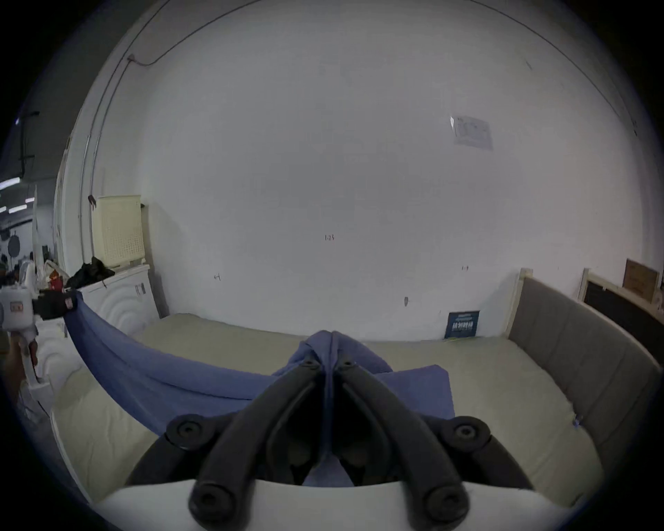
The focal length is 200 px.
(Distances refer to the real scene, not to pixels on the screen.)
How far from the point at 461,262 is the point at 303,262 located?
0.703 meters

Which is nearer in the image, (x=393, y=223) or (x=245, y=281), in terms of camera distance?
(x=393, y=223)

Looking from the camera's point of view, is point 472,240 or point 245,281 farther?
point 245,281

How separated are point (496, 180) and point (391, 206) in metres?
0.539

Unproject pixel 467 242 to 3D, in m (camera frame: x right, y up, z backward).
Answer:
(0.582, 0.103, -0.717)

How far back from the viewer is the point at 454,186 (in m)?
0.676

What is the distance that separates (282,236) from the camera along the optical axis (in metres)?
0.845

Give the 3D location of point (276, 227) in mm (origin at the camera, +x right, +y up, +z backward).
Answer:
(-248, 169, -841)

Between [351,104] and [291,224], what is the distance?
604 mm

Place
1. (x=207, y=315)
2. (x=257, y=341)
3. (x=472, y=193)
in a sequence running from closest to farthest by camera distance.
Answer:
1. (x=472, y=193)
2. (x=257, y=341)
3. (x=207, y=315)

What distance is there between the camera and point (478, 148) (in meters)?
0.609

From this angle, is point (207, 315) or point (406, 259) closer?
point (406, 259)

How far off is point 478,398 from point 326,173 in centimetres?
99.9

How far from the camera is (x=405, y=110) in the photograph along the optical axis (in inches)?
24.95

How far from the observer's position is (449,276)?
0.762 metres

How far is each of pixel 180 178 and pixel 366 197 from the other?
1.097 meters

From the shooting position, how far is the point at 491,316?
29.70 inches

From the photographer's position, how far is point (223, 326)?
3.156 ft

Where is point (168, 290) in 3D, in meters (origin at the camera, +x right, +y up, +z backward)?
(-1.175, -0.178, -1.079)

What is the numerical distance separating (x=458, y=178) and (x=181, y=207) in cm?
145.7

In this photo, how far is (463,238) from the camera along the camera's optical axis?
0.717 m

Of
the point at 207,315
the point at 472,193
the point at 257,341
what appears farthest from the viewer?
the point at 207,315

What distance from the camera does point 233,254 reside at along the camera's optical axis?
2.983 feet
